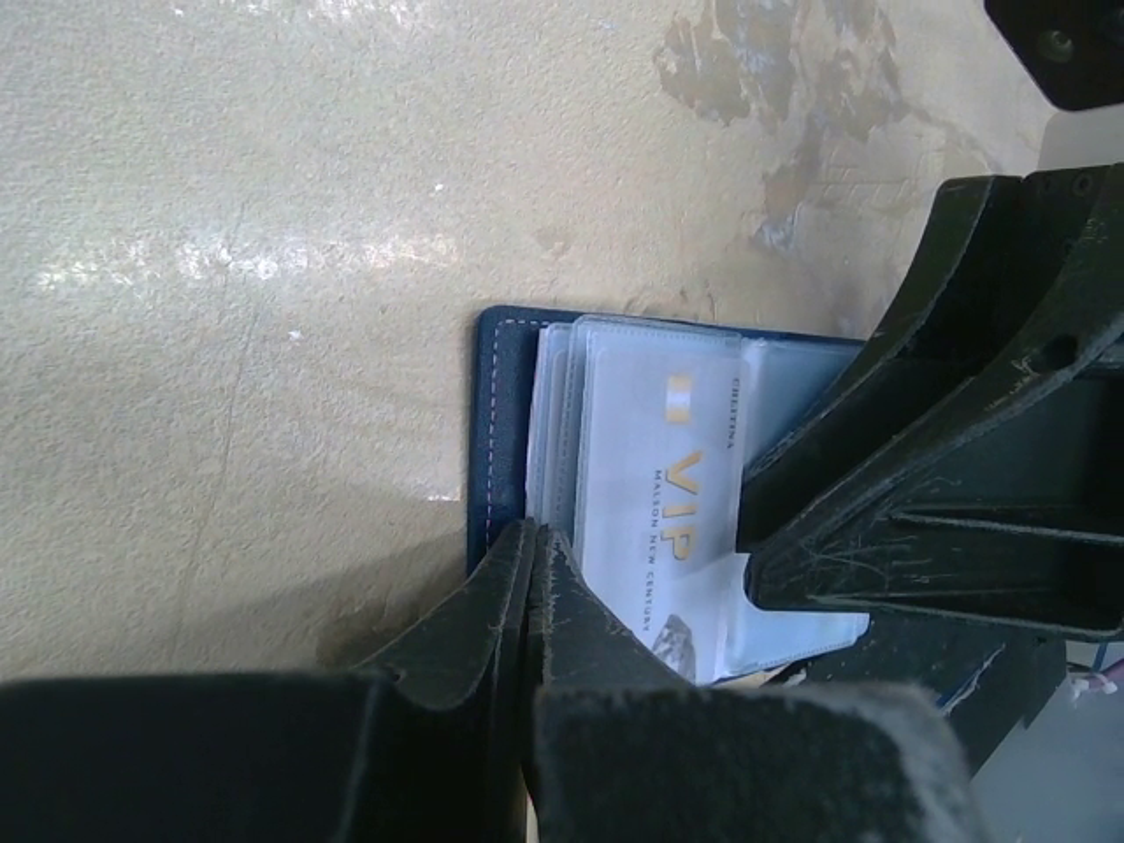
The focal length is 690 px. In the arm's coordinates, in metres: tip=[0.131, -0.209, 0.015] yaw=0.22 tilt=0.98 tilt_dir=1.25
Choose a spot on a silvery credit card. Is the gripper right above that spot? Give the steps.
Silvery credit card: pixel (661, 438)
Going straight down, the gripper lands at: (520, 535)
Gap right in the picture: about 0.030 m
Gap up in the picture: about 0.021 m
Picture right, in the arm's axes = (cos(yaw), sin(yaw)) = (cos(0.22), sin(0.22)) = (0.976, 0.218)
Picture up, in the arm's axes = (-sin(yaw), cos(yaw)) = (-0.218, 0.976)
Move = gap right * picture right + gap up * picture up = 0.030 * (0.976, 0.218) + 0.021 * (-0.218, 0.976) = (0.025, 0.027) m
Target = tip + move = (0.131, -0.209) + (0.025, 0.027) = (0.156, -0.182) m
Length of the move = sqrt(0.025^2 + 0.027^2) = 0.037 m
Lined up (within 0.02 m)? 0.037 >= 0.02, so no
